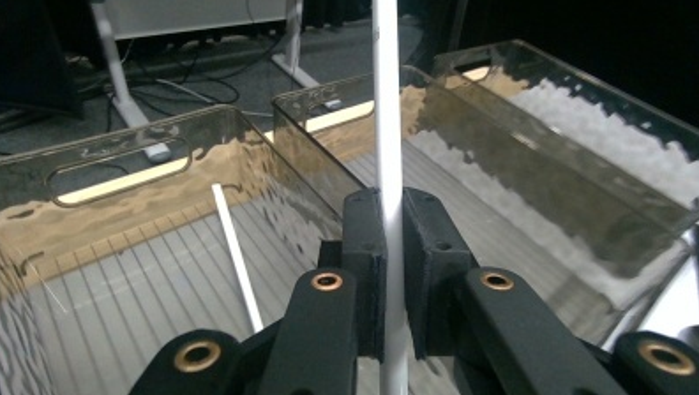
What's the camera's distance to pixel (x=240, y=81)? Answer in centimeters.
roughly 167.3 cm

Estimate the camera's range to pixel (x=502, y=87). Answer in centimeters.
roughly 49.4 cm

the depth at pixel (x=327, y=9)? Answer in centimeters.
roughly 217.4 cm

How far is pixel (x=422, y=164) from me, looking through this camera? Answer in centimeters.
roughly 37.6 cm

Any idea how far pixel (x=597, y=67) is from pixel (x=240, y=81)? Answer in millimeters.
roughly 1330 mm

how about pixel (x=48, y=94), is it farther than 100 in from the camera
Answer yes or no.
no

